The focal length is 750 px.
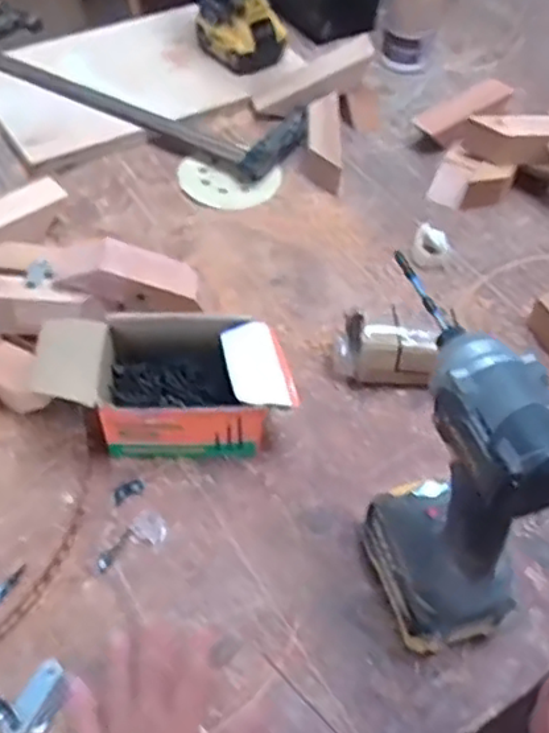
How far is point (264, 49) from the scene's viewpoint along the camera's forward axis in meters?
1.010

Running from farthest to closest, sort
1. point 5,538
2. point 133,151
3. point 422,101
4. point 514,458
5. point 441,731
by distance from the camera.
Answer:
1. point 422,101
2. point 133,151
3. point 5,538
4. point 441,731
5. point 514,458

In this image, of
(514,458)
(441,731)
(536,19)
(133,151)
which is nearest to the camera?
(514,458)

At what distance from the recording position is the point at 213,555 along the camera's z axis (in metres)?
0.600

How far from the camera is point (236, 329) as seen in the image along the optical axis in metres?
0.645

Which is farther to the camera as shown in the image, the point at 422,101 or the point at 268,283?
the point at 422,101

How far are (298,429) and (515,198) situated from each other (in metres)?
0.424

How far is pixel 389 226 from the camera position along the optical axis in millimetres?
858

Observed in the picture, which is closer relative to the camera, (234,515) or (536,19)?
(234,515)

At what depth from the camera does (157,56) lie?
1002 millimetres

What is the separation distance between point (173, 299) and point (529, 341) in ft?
1.164

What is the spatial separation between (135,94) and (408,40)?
0.387m

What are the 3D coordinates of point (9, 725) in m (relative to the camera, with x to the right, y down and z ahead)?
(-0.179, 0.243, 0.511)

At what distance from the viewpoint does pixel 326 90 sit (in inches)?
38.16

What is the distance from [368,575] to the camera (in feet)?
1.945

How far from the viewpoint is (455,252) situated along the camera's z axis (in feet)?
2.712

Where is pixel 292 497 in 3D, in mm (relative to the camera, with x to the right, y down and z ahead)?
(15, 110, 634)

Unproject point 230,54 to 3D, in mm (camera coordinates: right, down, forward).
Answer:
(-59, -419, 1015)

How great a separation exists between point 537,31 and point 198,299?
2.840 ft

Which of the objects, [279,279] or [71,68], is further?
[71,68]

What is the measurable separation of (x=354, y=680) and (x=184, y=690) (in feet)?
0.403

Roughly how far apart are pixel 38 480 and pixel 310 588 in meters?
0.245

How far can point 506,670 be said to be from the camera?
0.551m
